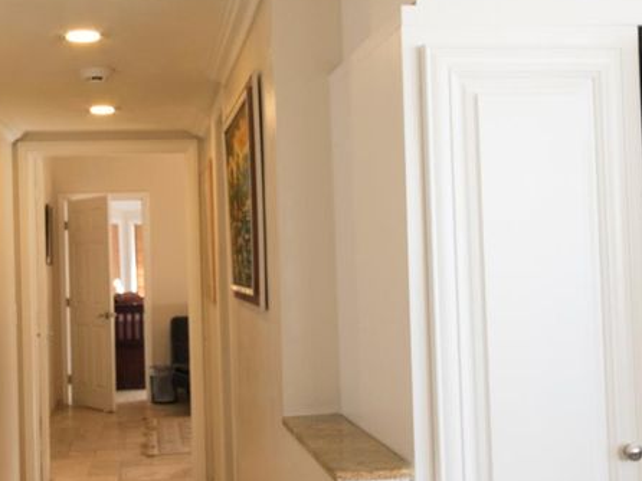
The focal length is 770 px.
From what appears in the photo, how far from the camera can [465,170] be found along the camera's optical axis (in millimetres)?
1545

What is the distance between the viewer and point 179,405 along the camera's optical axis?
7.48m

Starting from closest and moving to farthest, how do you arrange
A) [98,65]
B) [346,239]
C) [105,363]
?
[346,239]
[98,65]
[105,363]

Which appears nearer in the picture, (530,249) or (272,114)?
(530,249)

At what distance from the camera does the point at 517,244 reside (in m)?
1.56

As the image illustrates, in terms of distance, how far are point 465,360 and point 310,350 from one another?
1.90 feet

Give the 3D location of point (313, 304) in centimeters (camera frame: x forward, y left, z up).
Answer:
(202, 3, -17)

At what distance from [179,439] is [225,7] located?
4388 millimetres

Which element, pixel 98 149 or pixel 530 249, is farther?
pixel 98 149

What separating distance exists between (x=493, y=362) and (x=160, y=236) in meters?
6.67

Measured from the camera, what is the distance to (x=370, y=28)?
5.96 feet

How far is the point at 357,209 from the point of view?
1860 mm

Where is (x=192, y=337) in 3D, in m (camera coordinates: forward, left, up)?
(4.79, 0.82, -0.62)

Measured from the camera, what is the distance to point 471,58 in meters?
1.55

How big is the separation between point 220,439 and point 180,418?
300cm

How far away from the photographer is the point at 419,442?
1516 millimetres

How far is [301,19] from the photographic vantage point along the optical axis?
204cm

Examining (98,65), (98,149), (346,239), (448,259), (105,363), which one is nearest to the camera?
(448,259)

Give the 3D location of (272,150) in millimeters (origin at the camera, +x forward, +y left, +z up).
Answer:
(2066, 135, 240)

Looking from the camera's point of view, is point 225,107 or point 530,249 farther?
point 225,107

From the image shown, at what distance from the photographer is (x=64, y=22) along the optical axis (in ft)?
8.14

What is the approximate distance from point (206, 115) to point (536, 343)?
116 inches

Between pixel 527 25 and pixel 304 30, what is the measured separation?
64 centimetres
